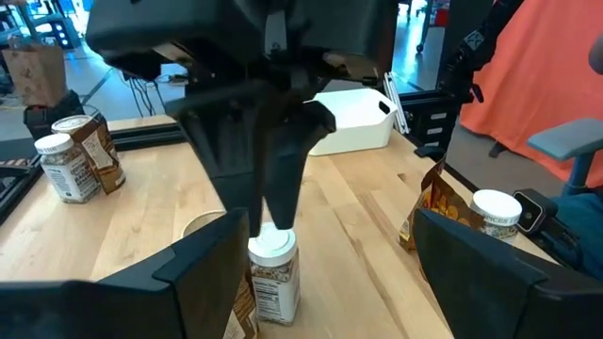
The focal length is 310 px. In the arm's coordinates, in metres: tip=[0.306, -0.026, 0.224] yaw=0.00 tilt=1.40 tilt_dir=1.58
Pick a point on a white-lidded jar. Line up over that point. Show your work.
White-lidded jar: at (497, 206)
Going straight down, the gripper lands: below the image
Gap right in the image ≈ 0.178 m
Gap up in the image ≈ 0.160 m
Image right, in the arm's axes = (cos(yaw), sin(yaw)) = (cos(0.00), sin(0.00)) = (1.000, 0.000)
Image up, in the arm's axes = (-sin(yaw), cos(yaw)) = (0.000, 1.000)
Move = gap right * image right + gap up * image up = 0.178 * (1.000, 0.000) + 0.160 * (0.000, 1.000) = (0.178, 0.160) m
New position = tip + move = (0.306, -0.026) + (0.178, 0.160) = (0.484, 0.134) m
Distance to move = sqrt(0.178^2 + 0.160^2) = 0.239 m
Lined up before the move (within 0.02 m)? 0.239 >= 0.02, so no
